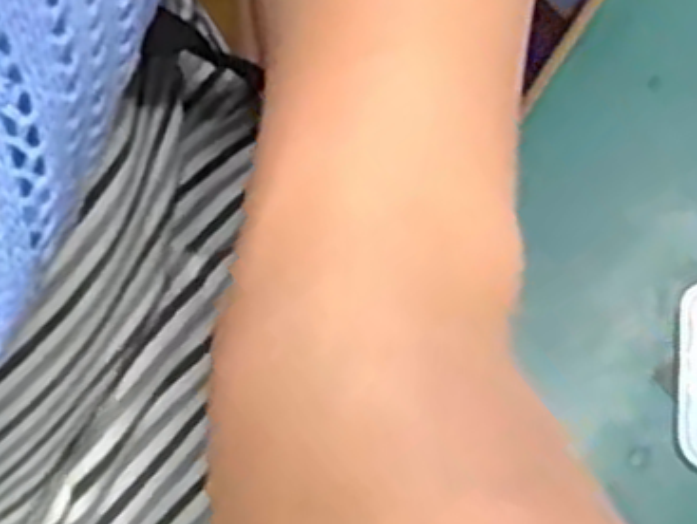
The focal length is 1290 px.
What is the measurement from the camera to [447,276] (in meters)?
0.212

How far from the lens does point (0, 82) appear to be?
0.198 metres

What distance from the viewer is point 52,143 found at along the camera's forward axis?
0.684 ft

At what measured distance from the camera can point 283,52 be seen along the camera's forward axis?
0.766ft

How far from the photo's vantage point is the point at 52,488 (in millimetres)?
368

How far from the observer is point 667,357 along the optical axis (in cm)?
29.4

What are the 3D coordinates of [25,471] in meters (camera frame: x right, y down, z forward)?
(-0.087, 0.057, 0.348)

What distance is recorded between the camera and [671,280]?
300mm

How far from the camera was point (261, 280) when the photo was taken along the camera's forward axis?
0.689ft

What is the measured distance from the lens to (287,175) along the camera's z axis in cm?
21.5
